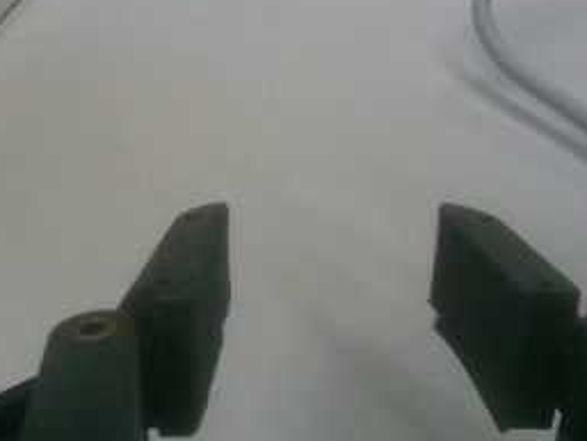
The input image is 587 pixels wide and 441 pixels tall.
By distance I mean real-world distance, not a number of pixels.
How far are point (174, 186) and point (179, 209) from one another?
0.012 meters

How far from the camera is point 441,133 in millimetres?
191

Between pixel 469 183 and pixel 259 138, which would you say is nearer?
pixel 469 183

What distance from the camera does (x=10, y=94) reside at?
238 millimetres

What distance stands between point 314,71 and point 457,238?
0.491ft

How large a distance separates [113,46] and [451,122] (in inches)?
6.76

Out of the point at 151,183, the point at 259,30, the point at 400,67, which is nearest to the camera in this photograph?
the point at 151,183

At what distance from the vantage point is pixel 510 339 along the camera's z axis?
7.4 centimetres

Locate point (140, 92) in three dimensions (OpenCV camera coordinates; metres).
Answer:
(-0.071, -0.059, 0.227)

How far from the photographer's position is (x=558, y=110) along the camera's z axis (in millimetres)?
185

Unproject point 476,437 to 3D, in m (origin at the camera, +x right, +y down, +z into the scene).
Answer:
(0.048, 0.057, 0.131)

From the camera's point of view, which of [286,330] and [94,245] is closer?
[286,330]

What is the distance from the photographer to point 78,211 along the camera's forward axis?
0.624 ft

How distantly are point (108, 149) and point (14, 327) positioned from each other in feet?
0.263

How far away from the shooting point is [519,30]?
0.726ft

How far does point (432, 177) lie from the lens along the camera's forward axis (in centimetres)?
18.0

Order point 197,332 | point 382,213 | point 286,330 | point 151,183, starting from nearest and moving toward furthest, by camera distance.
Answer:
point 197,332 → point 286,330 → point 382,213 → point 151,183

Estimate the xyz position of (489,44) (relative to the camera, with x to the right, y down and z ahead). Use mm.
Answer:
(76, -68, 191)

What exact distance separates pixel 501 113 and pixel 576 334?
0.470ft

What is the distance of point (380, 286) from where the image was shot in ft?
0.520

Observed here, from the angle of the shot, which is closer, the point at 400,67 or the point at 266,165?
the point at 266,165

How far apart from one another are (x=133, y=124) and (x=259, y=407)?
13.4cm

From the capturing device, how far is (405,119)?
198mm
